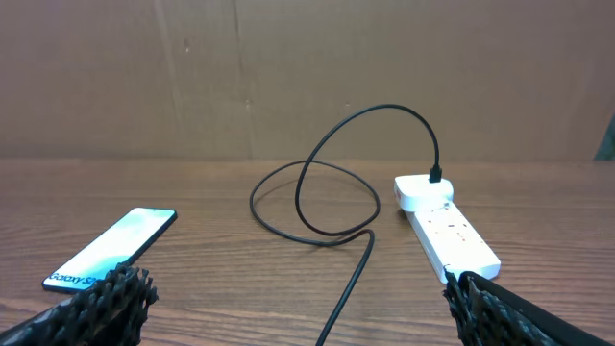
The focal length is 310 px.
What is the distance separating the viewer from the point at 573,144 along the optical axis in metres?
0.57

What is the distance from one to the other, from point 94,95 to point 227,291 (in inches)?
21.28

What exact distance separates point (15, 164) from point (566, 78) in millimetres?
1096

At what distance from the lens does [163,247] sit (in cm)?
39.7

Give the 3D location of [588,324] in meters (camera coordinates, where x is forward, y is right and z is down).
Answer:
(0.275, 0.252, 0.136)

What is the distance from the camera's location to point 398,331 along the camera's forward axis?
278mm

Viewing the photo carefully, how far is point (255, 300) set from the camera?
1.036 ft

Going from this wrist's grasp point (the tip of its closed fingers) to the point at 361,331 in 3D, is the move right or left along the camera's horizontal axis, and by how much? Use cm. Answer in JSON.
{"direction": "right", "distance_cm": 5.1}

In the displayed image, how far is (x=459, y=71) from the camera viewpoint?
1.761 ft

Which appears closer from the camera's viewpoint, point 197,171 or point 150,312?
point 150,312

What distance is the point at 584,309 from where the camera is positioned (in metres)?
0.29

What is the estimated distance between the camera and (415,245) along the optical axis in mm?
381

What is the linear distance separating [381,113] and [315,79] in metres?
0.14

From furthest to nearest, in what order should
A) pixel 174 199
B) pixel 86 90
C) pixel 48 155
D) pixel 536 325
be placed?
1. pixel 48 155
2. pixel 86 90
3. pixel 174 199
4. pixel 536 325

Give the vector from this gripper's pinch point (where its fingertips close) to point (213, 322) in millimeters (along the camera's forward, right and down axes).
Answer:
(199, -86, 108)

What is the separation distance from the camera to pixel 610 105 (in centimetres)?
53.6

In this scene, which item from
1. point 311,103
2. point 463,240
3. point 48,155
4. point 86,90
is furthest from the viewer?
point 48,155

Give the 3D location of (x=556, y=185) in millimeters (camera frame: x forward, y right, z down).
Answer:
(500, 408, 22)

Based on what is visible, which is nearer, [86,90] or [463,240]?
[463,240]

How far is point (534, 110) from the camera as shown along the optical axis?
552 millimetres

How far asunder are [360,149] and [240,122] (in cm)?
24.5

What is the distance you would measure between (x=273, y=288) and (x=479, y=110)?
48.3 cm

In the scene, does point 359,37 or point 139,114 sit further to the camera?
point 139,114

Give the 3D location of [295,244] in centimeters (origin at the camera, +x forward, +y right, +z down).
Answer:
(39.3, -1.2, 9.2)

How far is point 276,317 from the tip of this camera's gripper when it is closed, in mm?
228

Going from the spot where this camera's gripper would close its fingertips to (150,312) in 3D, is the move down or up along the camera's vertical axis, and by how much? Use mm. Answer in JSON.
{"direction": "down", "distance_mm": 105}

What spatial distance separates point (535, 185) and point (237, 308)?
1.629 feet
